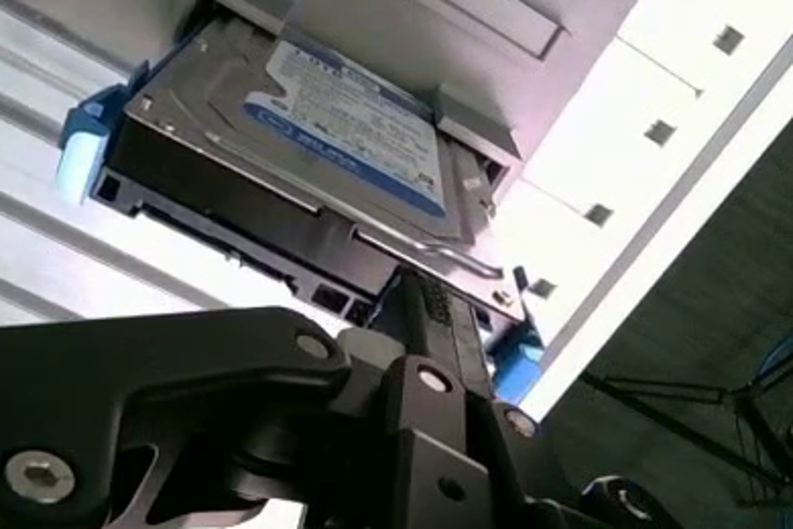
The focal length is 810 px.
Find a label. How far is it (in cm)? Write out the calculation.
Location: (336, 110)
Edges: (266, 71), (440, 167)
Apparent size = √((440 - 266)² + (167 - 71)²) = 199 px
Physical size ≈ 5.8 cm
Depth = focal length · physical size / apparent size = 810 · 5.8 / 199 = 23.6 cm
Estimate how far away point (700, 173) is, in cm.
32.6
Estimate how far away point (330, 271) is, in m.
0.18
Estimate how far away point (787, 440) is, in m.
1.36
